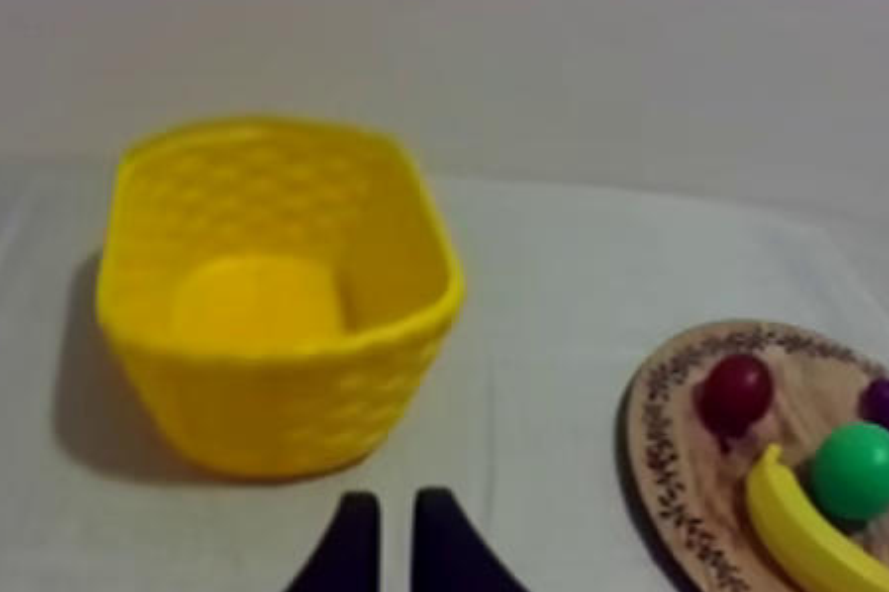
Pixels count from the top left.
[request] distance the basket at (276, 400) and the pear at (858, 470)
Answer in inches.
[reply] 14.2 inches.
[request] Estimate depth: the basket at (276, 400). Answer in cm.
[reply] 36.9 centimetres.
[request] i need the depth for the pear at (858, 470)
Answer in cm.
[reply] 41.7 centimetres.
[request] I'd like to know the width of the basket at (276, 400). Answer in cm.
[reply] 18.3 centimetres.
